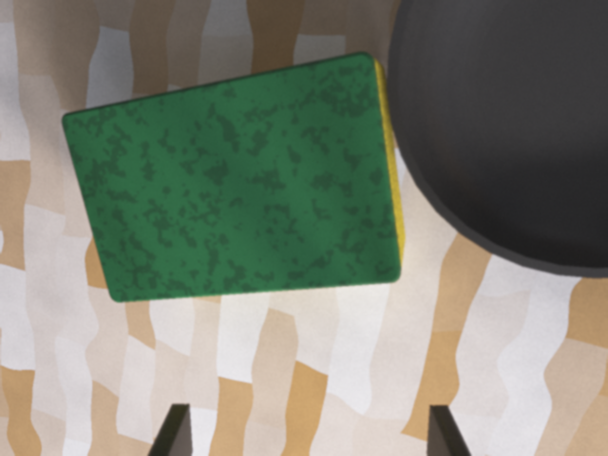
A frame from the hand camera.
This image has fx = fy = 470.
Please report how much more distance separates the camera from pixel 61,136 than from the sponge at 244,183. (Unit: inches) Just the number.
2.1
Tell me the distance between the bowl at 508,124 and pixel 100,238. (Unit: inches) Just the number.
5.0
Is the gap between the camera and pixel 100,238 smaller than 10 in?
yes
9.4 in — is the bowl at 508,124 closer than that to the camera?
yes
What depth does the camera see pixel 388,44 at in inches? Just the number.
5.7
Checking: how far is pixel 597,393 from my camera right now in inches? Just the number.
6.2
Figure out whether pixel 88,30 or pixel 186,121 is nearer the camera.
pixel 186,121
